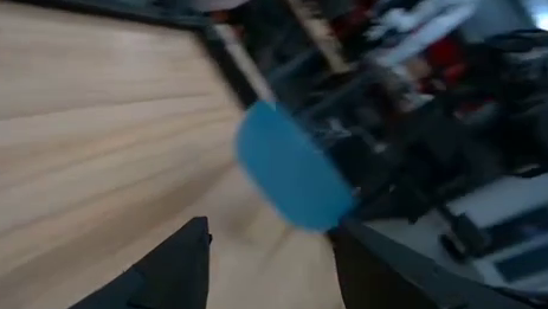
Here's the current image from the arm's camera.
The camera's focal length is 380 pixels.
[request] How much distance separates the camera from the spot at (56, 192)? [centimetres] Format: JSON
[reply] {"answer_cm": 30.3}
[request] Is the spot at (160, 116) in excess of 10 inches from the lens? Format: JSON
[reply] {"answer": true}
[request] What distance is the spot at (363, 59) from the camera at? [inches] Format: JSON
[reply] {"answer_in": 108.1}
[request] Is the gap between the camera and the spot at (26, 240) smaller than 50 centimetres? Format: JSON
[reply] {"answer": true}
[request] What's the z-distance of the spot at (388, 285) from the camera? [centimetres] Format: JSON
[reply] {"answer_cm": 7.3}
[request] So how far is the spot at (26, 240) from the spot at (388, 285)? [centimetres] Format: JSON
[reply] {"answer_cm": 27.9}
